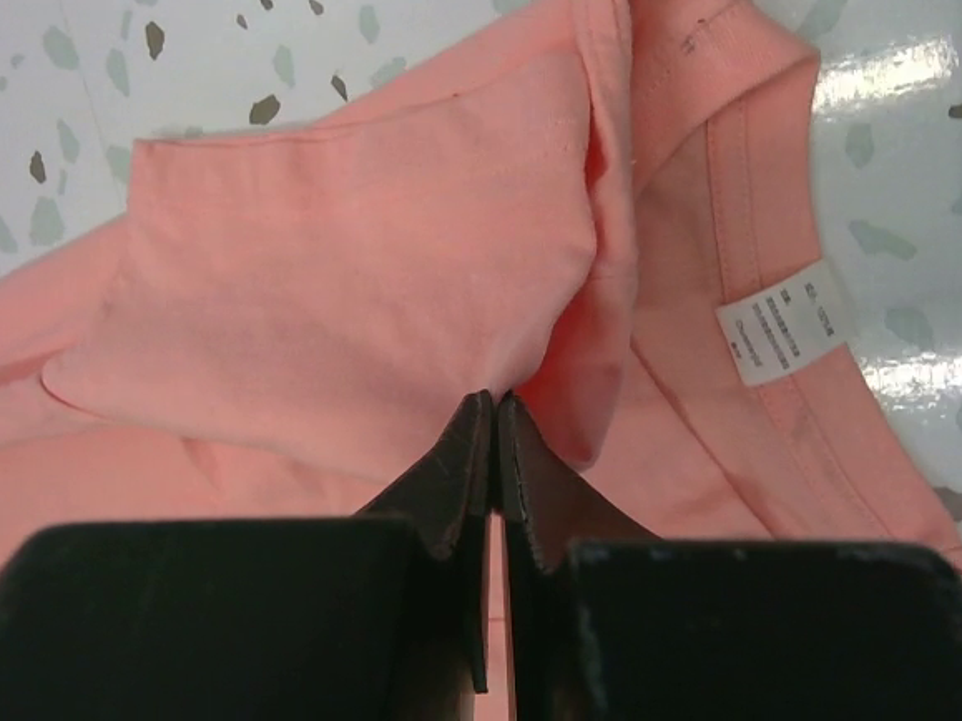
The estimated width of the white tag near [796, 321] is 0.034 metres.
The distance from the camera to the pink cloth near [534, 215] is 0.185 metres.
